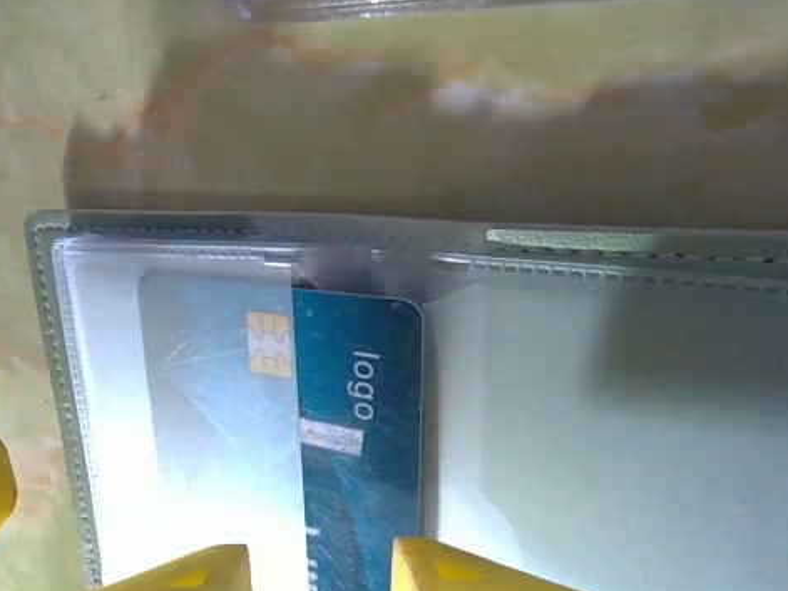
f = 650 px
Which way should a virtual pan shift the view, left or right, so that the blue credit card located at column 228, row 342 drifts toward the edge?
right
If someone looks at this photo as it is, which side, left or right, should they search for the card holder located at column 633, row 384?
right
